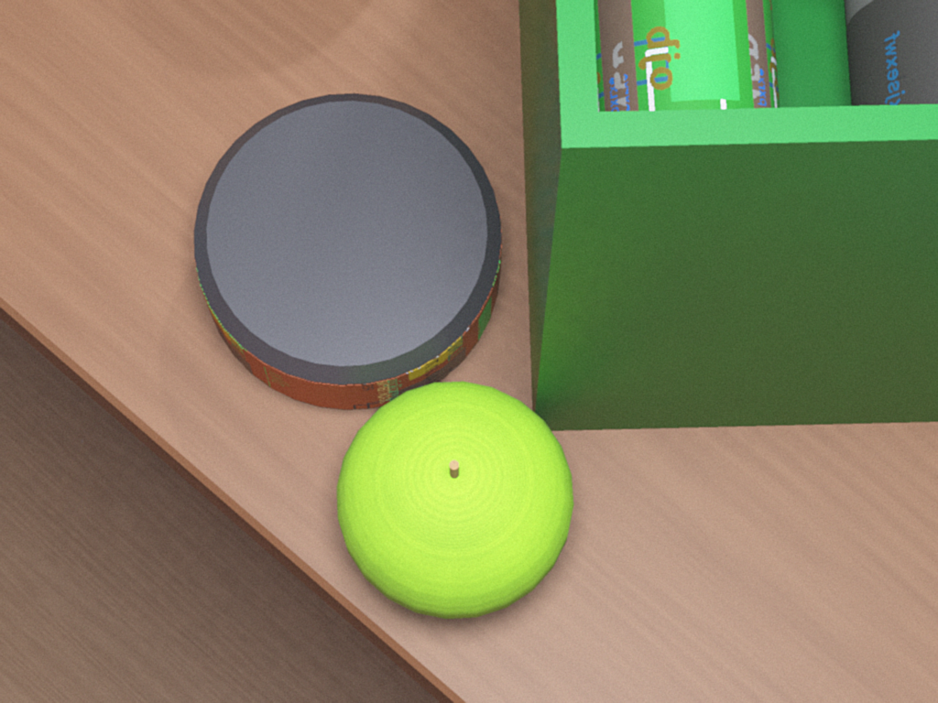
pixel (336,627) z distance from camera: 1.262 meters.
dist pixel (612,512) to the can at (349,250): 0.104 meters.
closest between pixel (85,539) and the can at (349,250): The can at (349,250).
measured depth of pixel (521,412): 0.624 meters.
pixel (308,601) observed depth: 1.265 meters.
depth reading for pixel (612,512): 0.664 meters.
